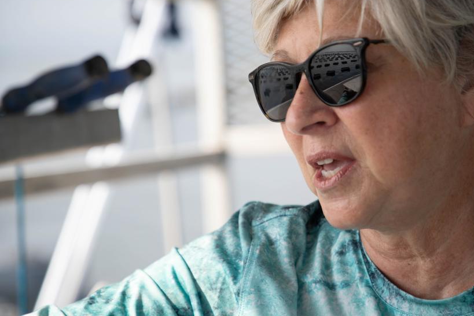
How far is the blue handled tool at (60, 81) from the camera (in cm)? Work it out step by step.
Edges: (0, 106), (107, 63)
Actual size across the line of sight ≈ 42.6 cm
Size in pixels = √((107 − 0)² + (106 − 63)²) = 115 px
Focal length ≈ 600 px
Distance from the camera = focal length × actual size / size in pixels = 600 × 42.6 / 115 = 222.3 cm
